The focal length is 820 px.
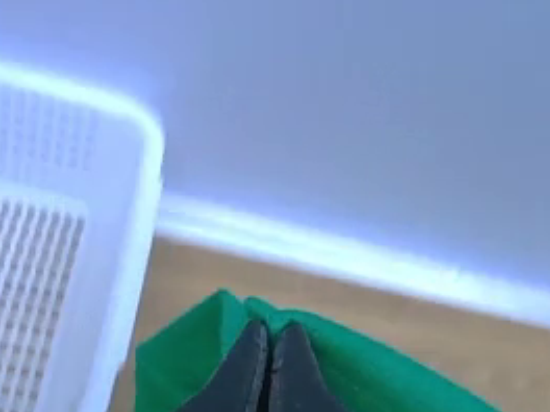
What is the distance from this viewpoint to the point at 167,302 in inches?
24.68

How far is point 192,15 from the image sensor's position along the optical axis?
52.1 centimetres

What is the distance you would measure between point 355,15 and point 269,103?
0.101 m

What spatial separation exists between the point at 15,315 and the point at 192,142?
180 millimetres

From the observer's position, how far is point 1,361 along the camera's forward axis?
0.566 m

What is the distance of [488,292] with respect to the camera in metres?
0.706

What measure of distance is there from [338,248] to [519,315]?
0.560 ft

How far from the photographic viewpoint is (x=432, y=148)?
59.5 centimetres

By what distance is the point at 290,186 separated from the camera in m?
0.654

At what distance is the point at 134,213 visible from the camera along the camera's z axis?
537mm

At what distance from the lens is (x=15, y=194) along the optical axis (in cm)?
64.0

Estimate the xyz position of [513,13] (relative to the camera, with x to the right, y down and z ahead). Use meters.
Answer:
(0.143, -0.115, 0.486)

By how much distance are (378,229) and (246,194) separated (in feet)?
0.379

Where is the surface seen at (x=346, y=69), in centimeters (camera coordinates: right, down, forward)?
(4.8, -9.0, 54.3)

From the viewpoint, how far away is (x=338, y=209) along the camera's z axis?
2.199ft

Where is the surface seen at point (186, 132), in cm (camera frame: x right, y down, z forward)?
(-6.6, -5.5, 61.5)

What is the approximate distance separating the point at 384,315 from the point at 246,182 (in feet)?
0.516
